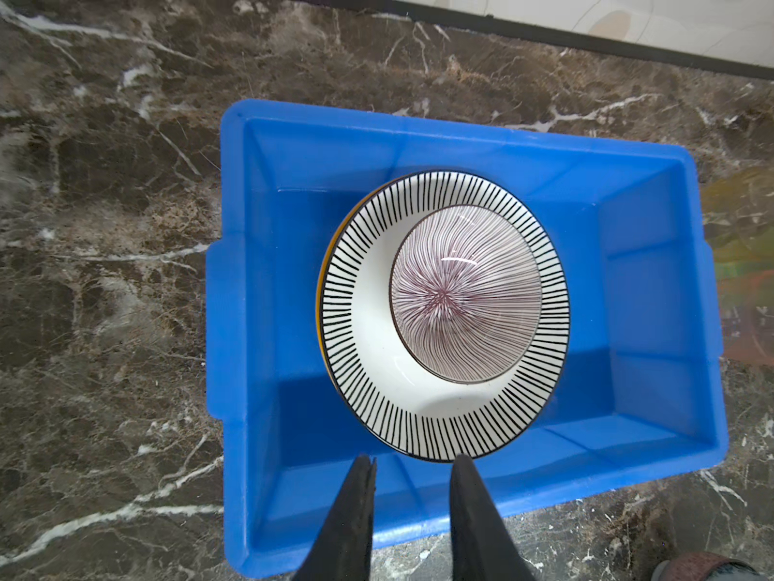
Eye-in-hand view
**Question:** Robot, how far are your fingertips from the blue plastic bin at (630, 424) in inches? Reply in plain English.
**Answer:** The distance separating the blue plastic bin from the fingertips is 12.3 inches.

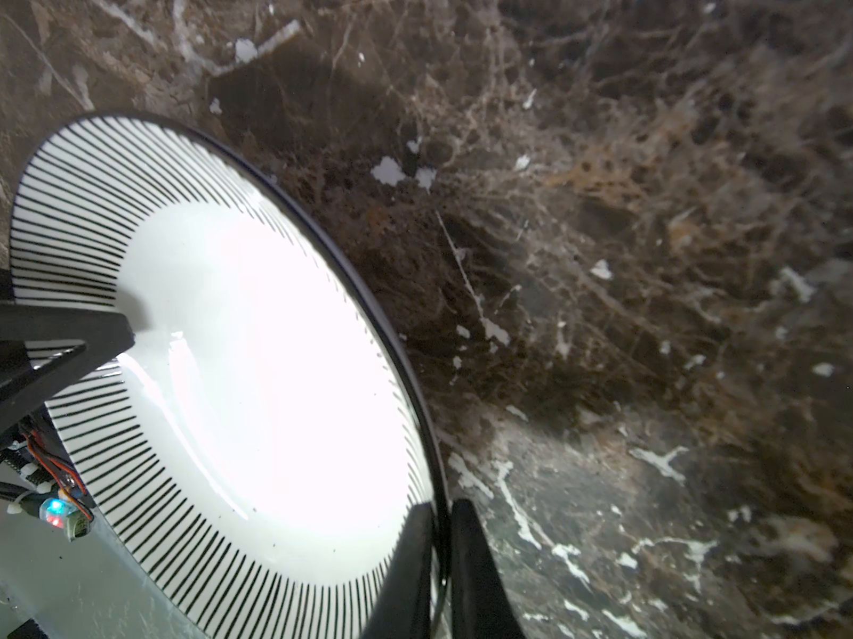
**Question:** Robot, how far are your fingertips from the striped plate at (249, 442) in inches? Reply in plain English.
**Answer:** The distance separating the striped plate from the fingertips is 4.5 inches.

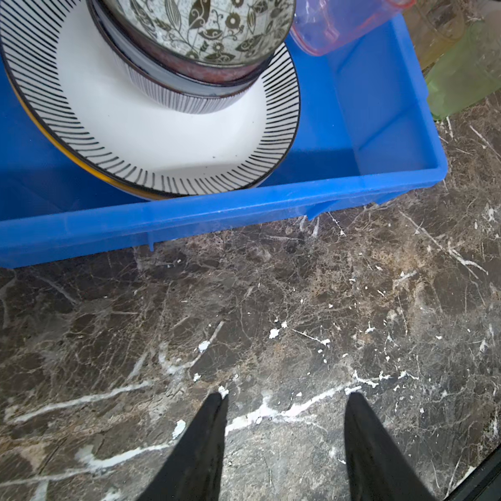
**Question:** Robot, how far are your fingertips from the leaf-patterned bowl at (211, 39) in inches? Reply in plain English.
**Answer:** The distance separating the leaf-patterned bowl at (211, 39) from the fingertips is 9.0 inches.

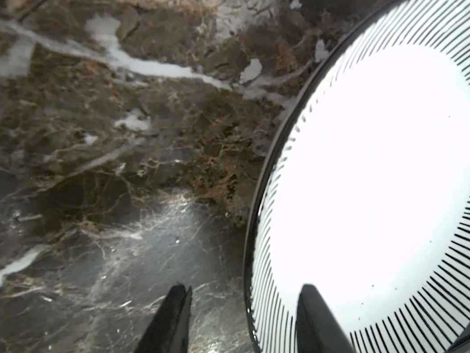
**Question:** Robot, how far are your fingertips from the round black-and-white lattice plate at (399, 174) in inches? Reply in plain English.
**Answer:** The distance separating the round black-and-white lattice plate from the fingertips is 4.9 inches.

